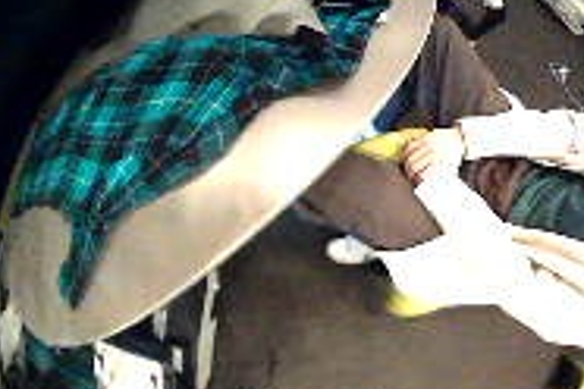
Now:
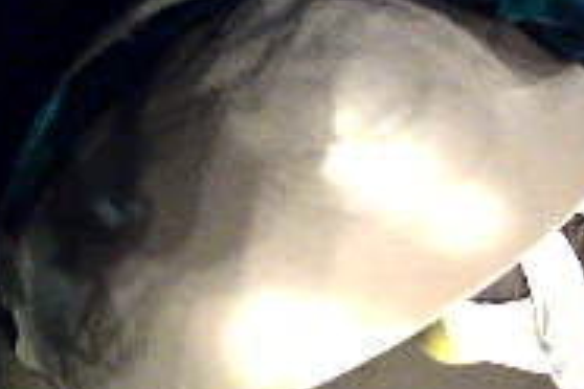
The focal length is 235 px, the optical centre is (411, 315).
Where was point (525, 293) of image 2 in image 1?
[439, 229]
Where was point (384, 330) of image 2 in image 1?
[261, 221]
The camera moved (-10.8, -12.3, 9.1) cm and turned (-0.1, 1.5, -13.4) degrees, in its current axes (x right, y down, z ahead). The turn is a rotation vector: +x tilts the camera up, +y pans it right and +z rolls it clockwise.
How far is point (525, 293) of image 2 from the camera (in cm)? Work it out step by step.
Same point in image 1: (439, 229)
Lens distortion: too large to triangulate
Depth by eye ≈ 37.6 cm
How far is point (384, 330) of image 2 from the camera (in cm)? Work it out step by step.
Same point in image 1: (261, 221)
Lens distortion: too large to triangulate
Depth by eye ≈ 9.0 cm
